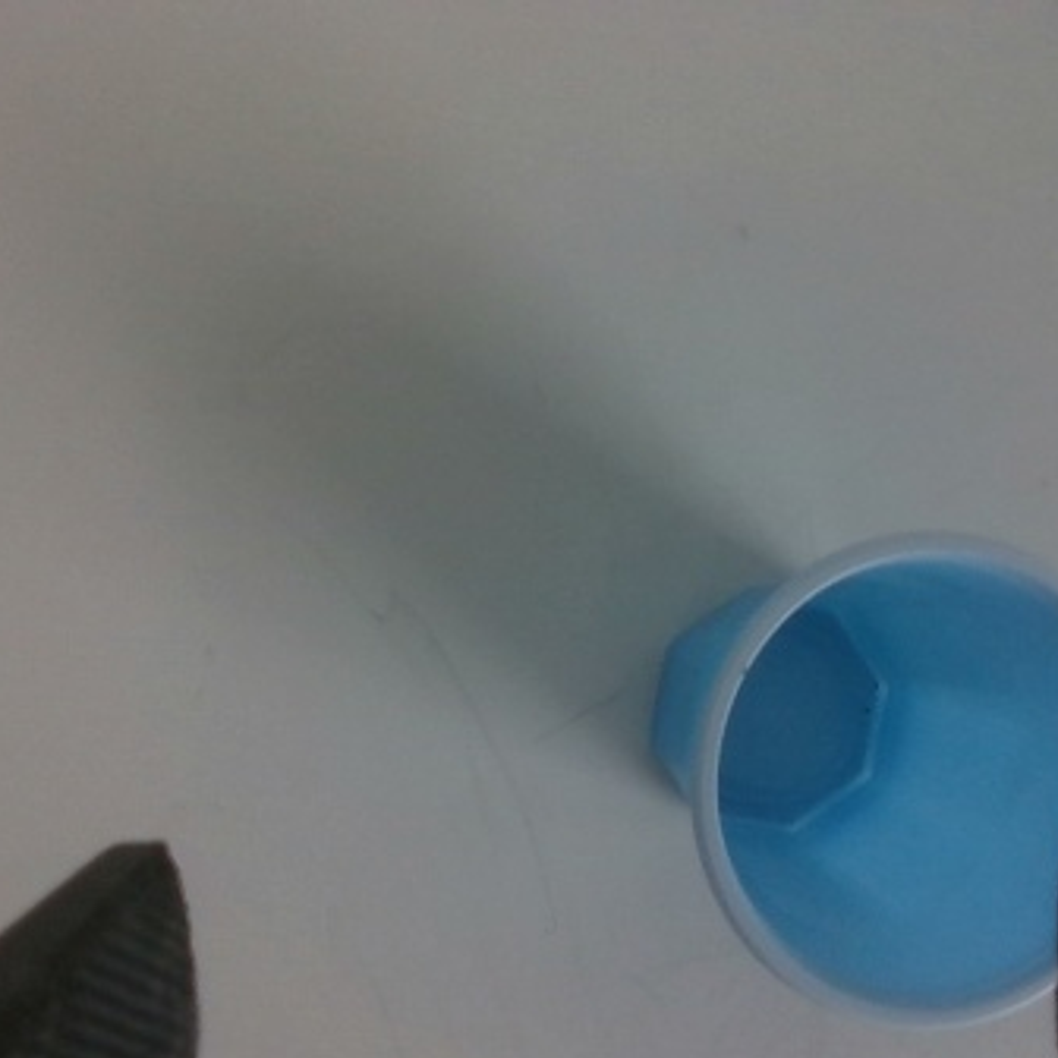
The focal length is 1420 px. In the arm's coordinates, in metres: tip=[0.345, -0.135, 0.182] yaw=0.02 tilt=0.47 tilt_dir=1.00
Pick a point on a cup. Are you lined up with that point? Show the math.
Cup: at (898, 719)
Where the gripper would land: (398, 756)
Gap right in the image ~ 0.095 m
Gap up in the image ~ 0.003 m
Image right, in the arm's axes = (cos(yaw), sin(yaw)) = (cos(0.02), sin(0.02)) = (1.000, 0.020)
Image up, in the arm's axes = (-sin(yaw), cos(yaw)) = (-0.020, 1.000)
Move = gap right * image right + gap up * image up = 0.095 * (1.000, 0.020) + 0.003 * (-0.020, 1.000) = (0.095, 0.005) m
Goal = tip + move = (0.345, -0.135) + (0.095, 0.005) = (0.440, -0.130) m
Length of the move = sqrt(0.095**2 + 0.005**2) = 0.095 m
Lined up (within 0.02 m)? 0.095 >= 0.02, so no
